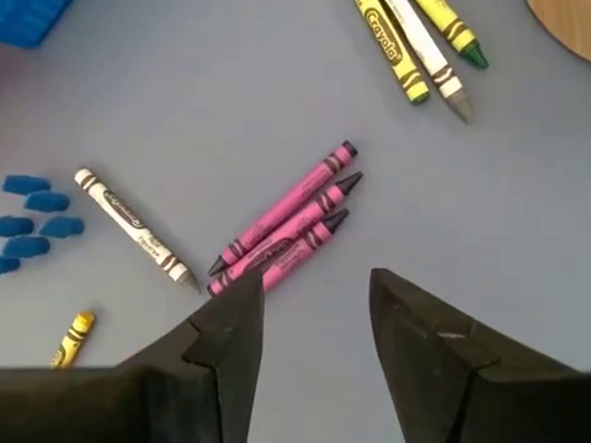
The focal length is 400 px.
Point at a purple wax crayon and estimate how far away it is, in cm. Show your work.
Position in the image: (278, 240)
Edge pixels: (216, 291), (361, 175)
Apparent size = √((361 - 216)² + (291 - 175)²) = 186 px
Actual size ≈ 8.7 cm
Depth = focal length · actual size / apparent size = 400 · 8.7 / 186 = 18.7 cm
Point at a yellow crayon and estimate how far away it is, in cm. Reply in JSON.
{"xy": [399, 57], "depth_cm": 17.5}
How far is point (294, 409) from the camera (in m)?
0.19
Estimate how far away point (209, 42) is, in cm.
19.8
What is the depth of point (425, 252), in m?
0.18
